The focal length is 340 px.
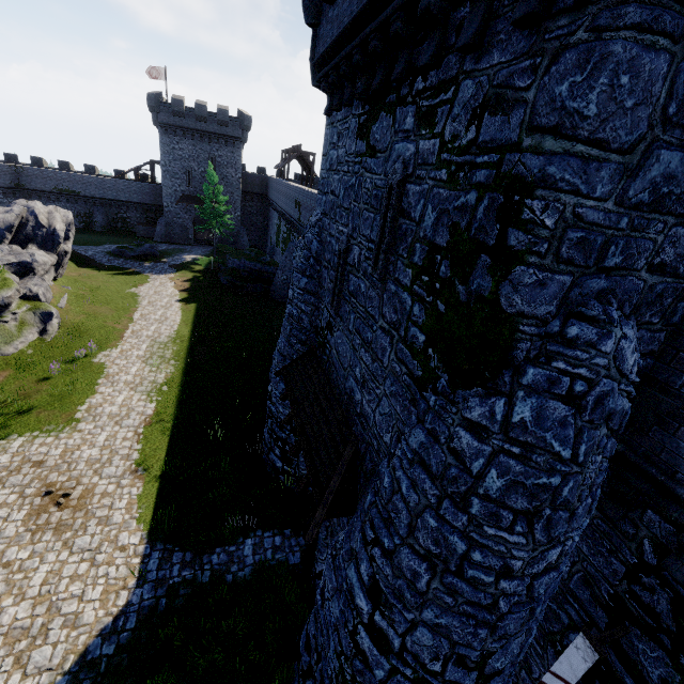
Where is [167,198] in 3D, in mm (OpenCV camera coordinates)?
(-23248, -19124, 45500)

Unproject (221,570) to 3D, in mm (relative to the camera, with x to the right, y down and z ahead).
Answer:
(-3722, 7063, 10586)

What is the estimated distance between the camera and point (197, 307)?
28203mm

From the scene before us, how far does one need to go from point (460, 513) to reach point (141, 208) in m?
57.0

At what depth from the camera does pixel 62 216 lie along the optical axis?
981 inches

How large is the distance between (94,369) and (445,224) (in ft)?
65.7

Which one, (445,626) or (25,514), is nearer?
(445,626)

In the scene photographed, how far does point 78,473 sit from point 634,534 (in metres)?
15.9

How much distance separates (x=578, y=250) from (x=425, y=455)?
10.5ft

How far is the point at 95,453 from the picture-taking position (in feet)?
43.6

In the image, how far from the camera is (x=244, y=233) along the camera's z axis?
164 ft

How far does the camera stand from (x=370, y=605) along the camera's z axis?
5660mm

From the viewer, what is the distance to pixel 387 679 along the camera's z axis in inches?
215

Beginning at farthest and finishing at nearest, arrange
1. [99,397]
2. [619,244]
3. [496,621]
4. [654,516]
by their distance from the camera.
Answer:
[99,397], [654,516], [496,621], [619,244]

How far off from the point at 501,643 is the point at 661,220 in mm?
5825

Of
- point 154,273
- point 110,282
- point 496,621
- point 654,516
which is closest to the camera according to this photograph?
point 496,621

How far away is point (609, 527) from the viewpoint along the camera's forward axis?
577 centimetres

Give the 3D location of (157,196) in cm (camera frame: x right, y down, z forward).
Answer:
(-2571, -2034, 4769)

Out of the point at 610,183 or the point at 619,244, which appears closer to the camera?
the point at 610,183

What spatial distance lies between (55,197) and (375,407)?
57.7 meters

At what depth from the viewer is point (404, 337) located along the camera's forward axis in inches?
229

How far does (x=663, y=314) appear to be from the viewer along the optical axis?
14.3 feet
